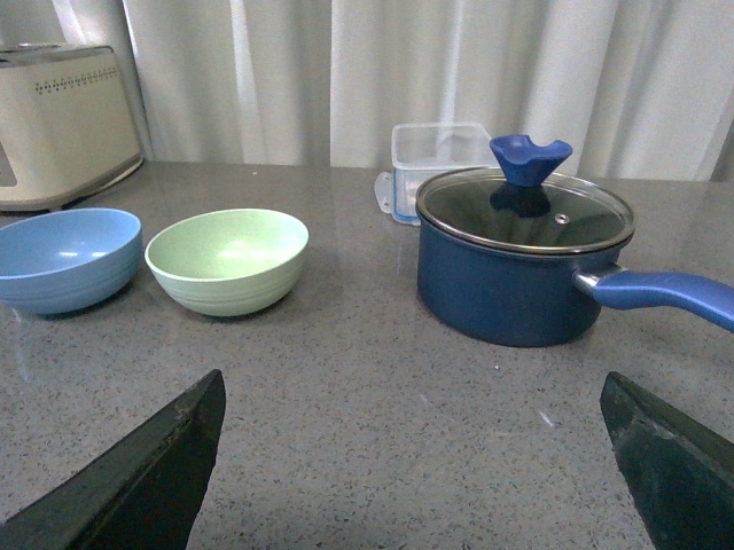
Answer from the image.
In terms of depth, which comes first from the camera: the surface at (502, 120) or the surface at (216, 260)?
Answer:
The surface at (216, 260) is closer to the camera.
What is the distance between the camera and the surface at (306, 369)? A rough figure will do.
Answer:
It's about 0.33 m away.
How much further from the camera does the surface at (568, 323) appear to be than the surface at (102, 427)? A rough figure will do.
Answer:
Roughly 0.05 m.
